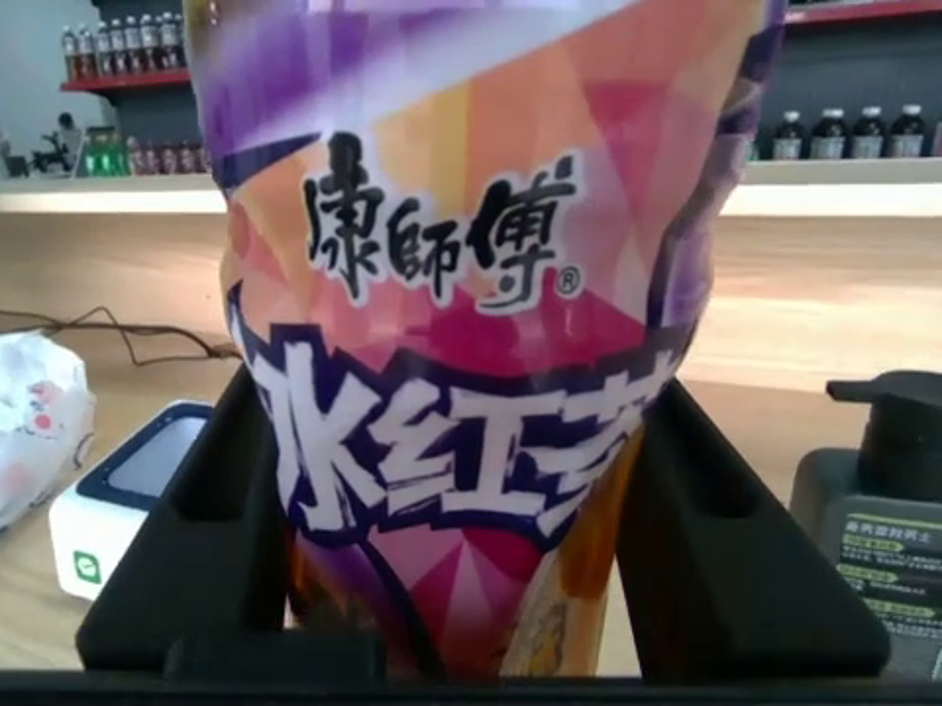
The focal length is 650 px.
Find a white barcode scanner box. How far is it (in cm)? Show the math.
Location: (97, 516)
Edge pixels: (57, 579), (161, 410)
Span in pixels = √((161 − 57)² + (579 − 410)²) = 198 px
True span ≈ 10.4 cm
Distance from the camera = focal length × true span / span in pixels = 650 × 10.4 / 198 = 34.1 cm
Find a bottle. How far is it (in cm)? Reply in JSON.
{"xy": [913, 512], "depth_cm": 22.6}
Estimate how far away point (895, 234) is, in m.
0.454
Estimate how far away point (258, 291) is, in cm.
7.0
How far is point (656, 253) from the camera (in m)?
0.065
